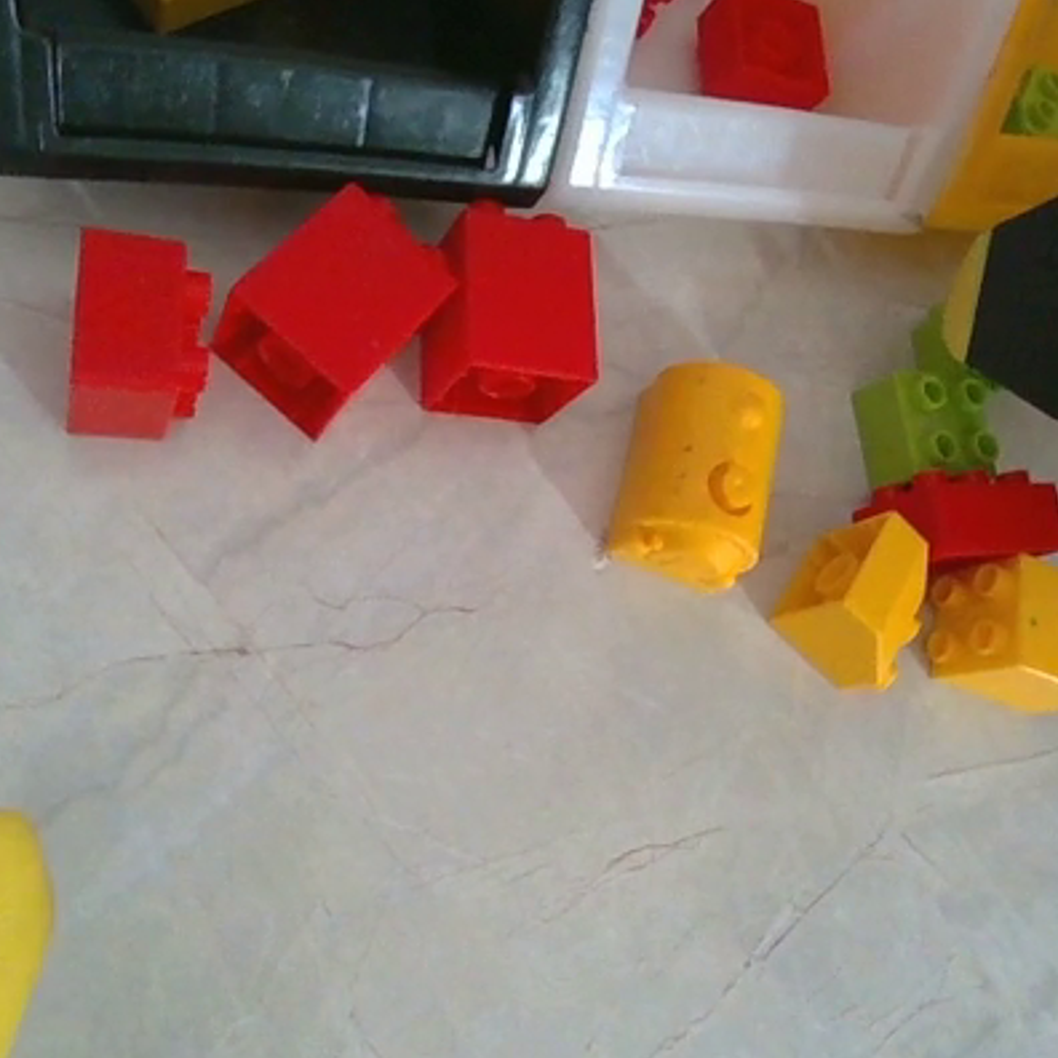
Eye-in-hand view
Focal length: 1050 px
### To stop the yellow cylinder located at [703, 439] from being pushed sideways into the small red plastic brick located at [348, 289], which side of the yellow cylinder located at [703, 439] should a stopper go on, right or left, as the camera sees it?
Left.

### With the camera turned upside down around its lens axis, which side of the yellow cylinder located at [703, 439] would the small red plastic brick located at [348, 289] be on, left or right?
Right.

